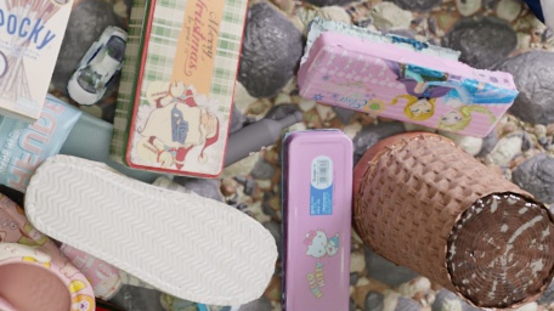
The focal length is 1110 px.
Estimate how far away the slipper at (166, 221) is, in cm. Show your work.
Opposite edges: (25, 192), (273, 274)
Real span across the view ≈ 26.0 cm
Span in the image = √((273 - 25)² + (274 - 192)²) = 261 px
Depth = focal length · real span / span in the image = 1110 · 26.0 / 261 = 110.6 cm
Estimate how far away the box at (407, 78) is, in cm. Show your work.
Opposite edges: (301, 56), (510, 106)
Real span across the view ≈ 23.2 cm
Span in the image = √((510 - 301)² + (106 - 56)²) = 215 px
Depth = focal length · real span / span in the image = 1110 · 23.2 / 215 = 119.8 cm
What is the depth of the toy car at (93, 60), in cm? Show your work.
Opposite edges: (122, 29), (76, 103)
Real span across the view ≈ 9.0 cm
Span in the image = √((122 - 76)² + (103 - 29)²) = 87 px
Depth = focal length · real span / span in the image = 1110 · 9.0 / 87 = 114.8 cm
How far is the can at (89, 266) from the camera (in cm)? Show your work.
Opposite edges: (59, 249), (123, 280)
Real span across the view ≈ 7.3 cm
Span in the image = √((123 - 59)² + (280 - 249)²) = 71 px
Depth = focal length · real span / span in the image = 1110 · 7.3 / 71 = 114.1 cm
